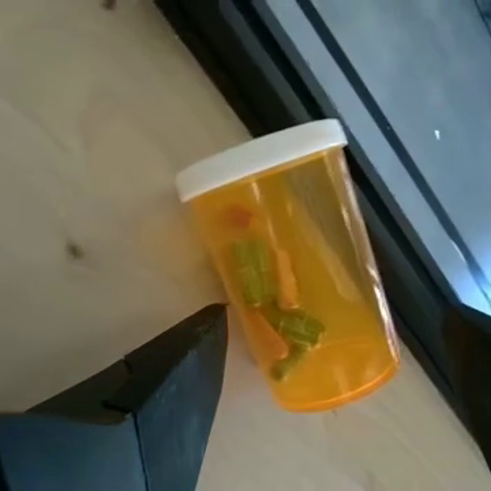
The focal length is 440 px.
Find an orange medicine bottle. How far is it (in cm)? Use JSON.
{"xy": [292, 274], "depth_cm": 11.2}
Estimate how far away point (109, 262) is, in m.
0.113
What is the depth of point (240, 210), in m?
0.110
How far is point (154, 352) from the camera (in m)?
0.077
